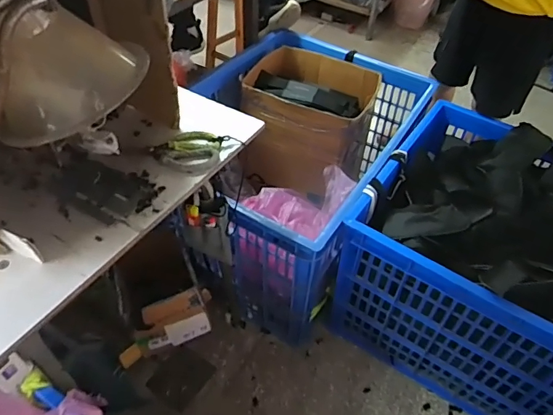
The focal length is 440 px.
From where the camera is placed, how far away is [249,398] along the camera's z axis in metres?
1.182

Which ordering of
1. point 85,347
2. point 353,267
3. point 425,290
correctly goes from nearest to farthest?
1. point 85,347
2. point 425,290
3. point 353,267

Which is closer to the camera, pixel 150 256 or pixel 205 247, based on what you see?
pixel 205 247

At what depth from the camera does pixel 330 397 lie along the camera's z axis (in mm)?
1138

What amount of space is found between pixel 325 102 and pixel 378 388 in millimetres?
857

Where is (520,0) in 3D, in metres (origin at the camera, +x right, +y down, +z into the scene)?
(0.609, -0.519, 1.020)

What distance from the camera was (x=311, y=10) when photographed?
8.540 ft

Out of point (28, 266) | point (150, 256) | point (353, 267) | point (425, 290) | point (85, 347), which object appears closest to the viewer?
point (28, 266)

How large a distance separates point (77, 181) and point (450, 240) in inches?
32.23

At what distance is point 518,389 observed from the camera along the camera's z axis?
955 mm

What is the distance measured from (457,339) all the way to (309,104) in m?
0.804

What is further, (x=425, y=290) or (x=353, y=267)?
(x=353, y=267)

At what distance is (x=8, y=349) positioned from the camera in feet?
1.864

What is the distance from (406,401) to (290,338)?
0.353 metres

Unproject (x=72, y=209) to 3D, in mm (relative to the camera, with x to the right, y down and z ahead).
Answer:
(-314, 1, 715)

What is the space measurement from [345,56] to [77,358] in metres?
1.164

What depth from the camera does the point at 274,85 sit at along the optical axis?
1.434 m

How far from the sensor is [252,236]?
3.481 ft

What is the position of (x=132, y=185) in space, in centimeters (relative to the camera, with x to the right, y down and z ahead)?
(-23.5, -3.8, 74.8)

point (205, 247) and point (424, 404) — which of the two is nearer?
point (205, 247)

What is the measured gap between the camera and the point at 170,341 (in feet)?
3.618

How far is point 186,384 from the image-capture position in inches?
43.60

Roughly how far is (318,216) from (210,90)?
529 mm
